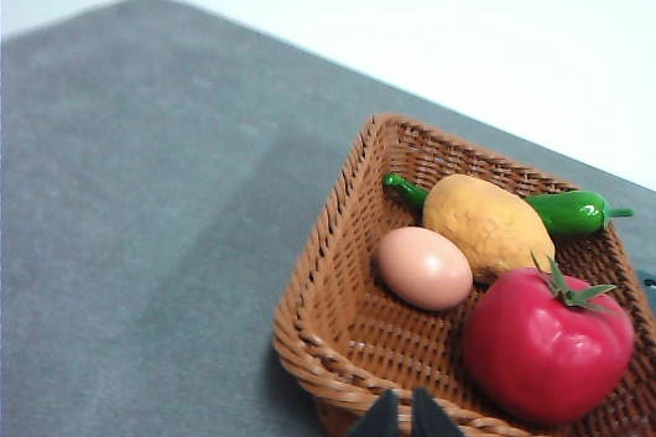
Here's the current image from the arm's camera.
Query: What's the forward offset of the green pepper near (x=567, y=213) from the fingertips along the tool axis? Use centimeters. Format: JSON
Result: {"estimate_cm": 28.3}
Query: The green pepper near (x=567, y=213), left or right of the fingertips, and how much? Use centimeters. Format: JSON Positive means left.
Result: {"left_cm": -11.4}
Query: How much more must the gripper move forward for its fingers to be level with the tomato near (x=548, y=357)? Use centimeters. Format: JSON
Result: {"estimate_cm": 11.6}
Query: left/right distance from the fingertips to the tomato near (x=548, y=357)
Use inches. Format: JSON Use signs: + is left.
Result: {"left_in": -2.5}
